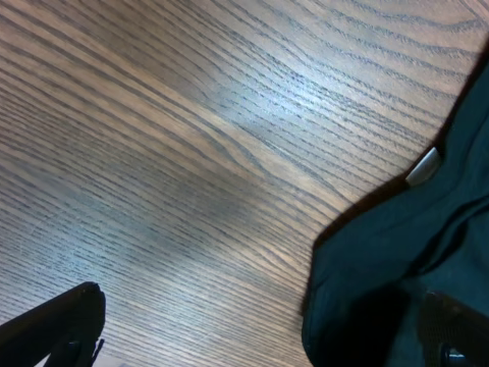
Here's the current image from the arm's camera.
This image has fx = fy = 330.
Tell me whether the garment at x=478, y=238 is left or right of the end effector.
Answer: Looks like right.
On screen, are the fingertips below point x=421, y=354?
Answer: No.
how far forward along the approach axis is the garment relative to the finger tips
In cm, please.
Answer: Around 11.5 cm to go.
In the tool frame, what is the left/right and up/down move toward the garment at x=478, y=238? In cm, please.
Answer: The gripper should go 14.7 cm to the right and 5.9 cm down.
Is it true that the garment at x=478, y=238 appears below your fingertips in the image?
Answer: No.
